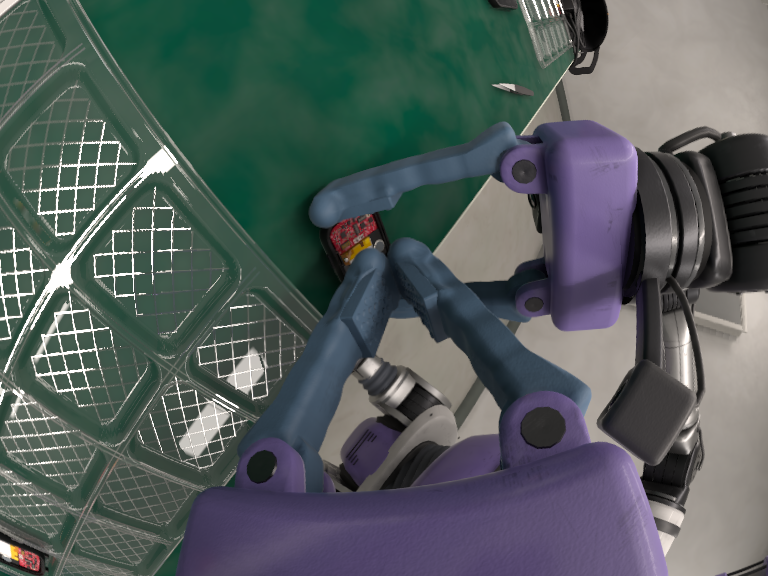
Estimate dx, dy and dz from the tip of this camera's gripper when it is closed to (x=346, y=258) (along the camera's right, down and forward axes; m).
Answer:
(-0.023, -0.006, 0.017)

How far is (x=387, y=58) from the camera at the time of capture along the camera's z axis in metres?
0.15

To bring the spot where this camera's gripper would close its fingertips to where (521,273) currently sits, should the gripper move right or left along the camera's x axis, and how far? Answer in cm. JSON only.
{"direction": "right", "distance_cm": 6.4}

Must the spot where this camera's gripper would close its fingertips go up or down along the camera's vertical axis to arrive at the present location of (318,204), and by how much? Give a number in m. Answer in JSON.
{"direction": "up", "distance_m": 0.028}

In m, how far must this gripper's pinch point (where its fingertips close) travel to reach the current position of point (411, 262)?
0.02

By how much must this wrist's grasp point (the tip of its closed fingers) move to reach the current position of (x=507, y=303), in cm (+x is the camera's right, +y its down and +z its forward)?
(5.5, 1.6, 0.3)

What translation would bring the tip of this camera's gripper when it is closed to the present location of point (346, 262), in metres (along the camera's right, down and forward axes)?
(-0.024, -0.005, 0.019)

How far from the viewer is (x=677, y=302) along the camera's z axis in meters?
0.27

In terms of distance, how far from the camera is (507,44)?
0.798 ft

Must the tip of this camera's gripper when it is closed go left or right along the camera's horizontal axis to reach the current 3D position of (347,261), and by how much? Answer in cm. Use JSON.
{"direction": "left", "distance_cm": 2.3}

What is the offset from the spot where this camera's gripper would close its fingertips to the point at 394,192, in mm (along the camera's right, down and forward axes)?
(0, -30, -16)

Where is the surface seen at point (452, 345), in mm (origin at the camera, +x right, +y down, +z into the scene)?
(416, 349, 1784)

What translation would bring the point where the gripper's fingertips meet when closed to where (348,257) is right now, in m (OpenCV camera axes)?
(-0.022, -0.007, 0.018)

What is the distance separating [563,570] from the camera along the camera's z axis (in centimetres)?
2.1

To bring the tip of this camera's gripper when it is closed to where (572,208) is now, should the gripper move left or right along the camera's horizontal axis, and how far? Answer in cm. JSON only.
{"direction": "right", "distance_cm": 5.9}

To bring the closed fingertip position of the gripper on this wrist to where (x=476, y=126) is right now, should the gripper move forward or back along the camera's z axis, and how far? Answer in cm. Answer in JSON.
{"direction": "forward", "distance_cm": 9.4}

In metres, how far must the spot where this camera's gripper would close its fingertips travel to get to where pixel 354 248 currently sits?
0.04
